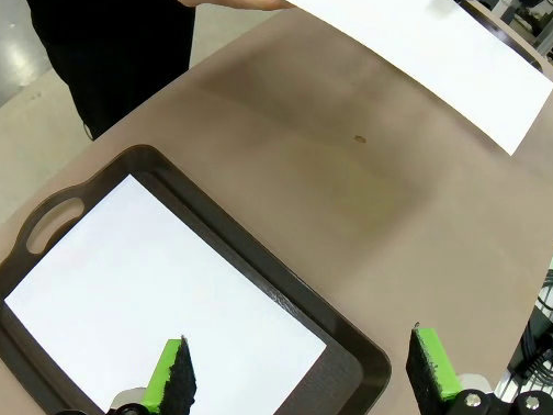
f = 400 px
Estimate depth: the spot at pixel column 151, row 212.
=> Approximately 17.1 in.
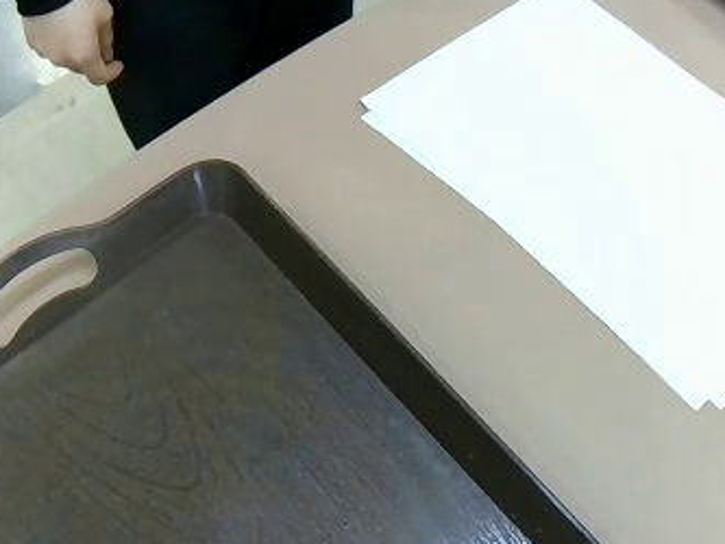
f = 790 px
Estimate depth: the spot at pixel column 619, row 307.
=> Approximately 18.5 in.
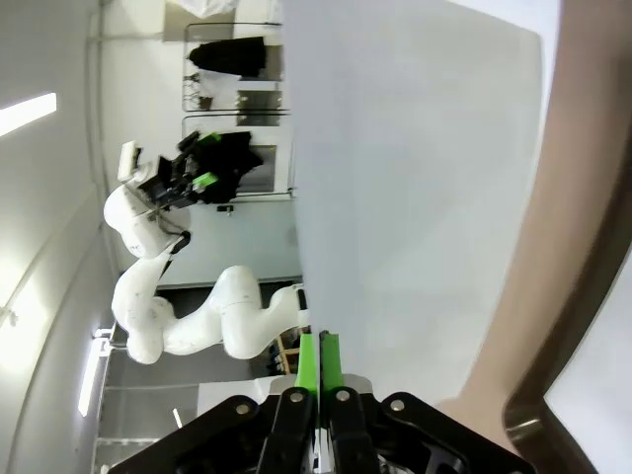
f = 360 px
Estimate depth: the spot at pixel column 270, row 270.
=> Approximately 195.8 in.
